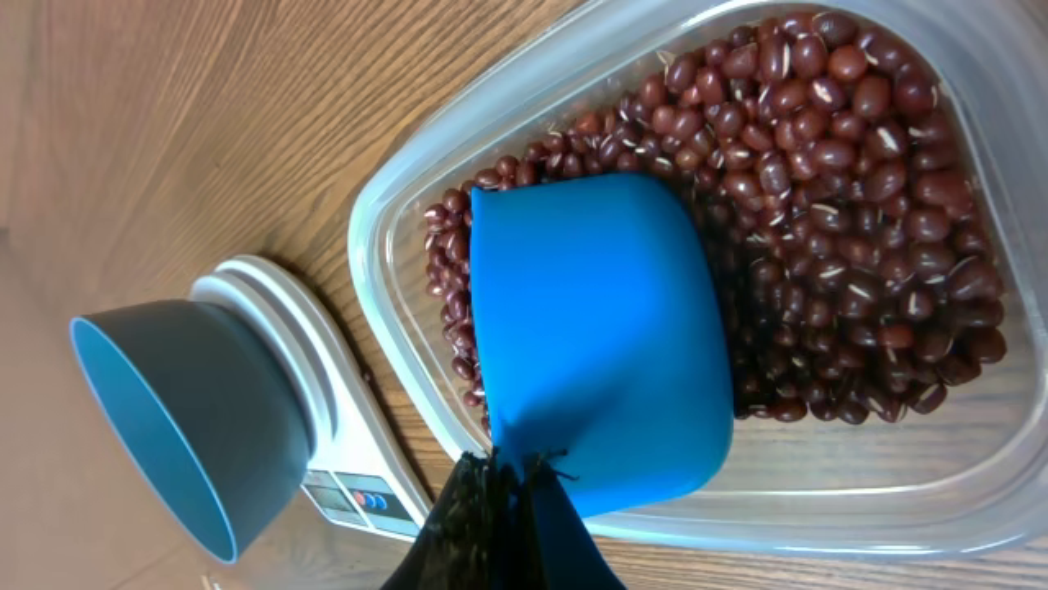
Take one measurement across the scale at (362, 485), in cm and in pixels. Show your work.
Actual size: about 21.7 cm
Edges: (232, 259), (398, 538)
Size in pixels = sqrt((398 - 232)^2 + (538 - 259)^2) = 325 px
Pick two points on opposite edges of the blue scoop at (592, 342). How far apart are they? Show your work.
Actual size: about 5.2 cm
Edges: (480, 360), (719, 323)
Size in pixels = sqrt((719 - 480)^2 + (360 - 323)^2) = 242 px
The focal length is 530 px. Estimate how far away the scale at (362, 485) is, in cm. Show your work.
Depth = focal length * actual size / size in pixels = 530 * 21.7 / 325 = 35.4 cm
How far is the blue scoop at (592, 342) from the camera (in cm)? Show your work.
Depth = focal length * actual size / size in pixels = 530 * 5.2 / 242 = 11.4 cm
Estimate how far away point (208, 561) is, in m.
0.922
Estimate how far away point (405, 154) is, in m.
0.133
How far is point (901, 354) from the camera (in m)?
0.106
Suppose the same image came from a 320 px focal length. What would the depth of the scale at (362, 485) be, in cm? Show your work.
Depth = focal length * actual size / size in pixels = 320 * 21.7 / 325 = 21.4 cm
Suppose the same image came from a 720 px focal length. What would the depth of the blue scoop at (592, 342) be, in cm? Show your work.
Depth = focal length * actual size / size in pixels = 720 * 5.2 / 242 = 15.5 cm
